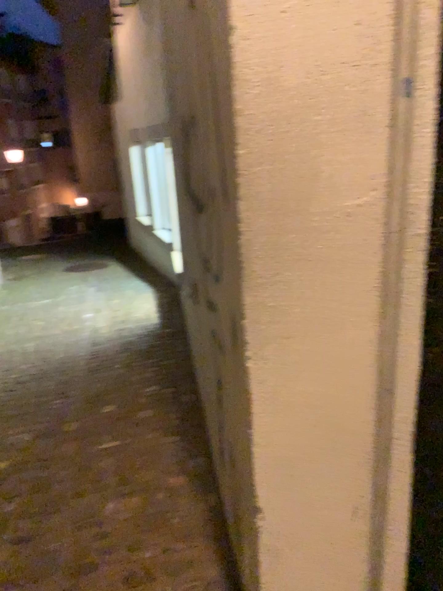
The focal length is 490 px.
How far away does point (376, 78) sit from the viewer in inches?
29.5

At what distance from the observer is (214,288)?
108cm

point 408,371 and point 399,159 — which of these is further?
point 408,371

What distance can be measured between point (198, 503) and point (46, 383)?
173 centimetres

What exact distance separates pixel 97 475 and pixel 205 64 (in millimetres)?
1778

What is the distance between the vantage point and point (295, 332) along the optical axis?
90 cm

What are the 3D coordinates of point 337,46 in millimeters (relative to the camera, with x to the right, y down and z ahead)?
(177, -370, 751)

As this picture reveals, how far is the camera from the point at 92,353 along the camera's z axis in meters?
3.70

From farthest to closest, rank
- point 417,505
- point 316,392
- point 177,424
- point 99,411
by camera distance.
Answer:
point 99,411 > point 177,424 > point 417,505 > point 316,392

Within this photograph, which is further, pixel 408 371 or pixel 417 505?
pixel 417 505

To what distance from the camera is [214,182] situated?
0.95 metres

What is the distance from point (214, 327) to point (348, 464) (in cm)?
41

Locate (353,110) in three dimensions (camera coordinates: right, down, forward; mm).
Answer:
(208, -279, 772)

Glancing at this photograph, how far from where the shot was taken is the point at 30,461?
229cm

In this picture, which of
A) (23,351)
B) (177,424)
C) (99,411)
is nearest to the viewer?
(177,424)

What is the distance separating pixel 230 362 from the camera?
938mm

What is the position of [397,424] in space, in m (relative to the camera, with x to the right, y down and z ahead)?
(0.33, 0.26, 0.93)

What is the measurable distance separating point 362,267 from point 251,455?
436 mm

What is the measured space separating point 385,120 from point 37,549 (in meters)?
1.76

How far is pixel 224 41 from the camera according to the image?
79 centimetres

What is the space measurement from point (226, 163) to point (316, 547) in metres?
0.80

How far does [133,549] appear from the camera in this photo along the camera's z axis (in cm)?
167

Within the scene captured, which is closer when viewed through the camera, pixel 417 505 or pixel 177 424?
pixel 417 505
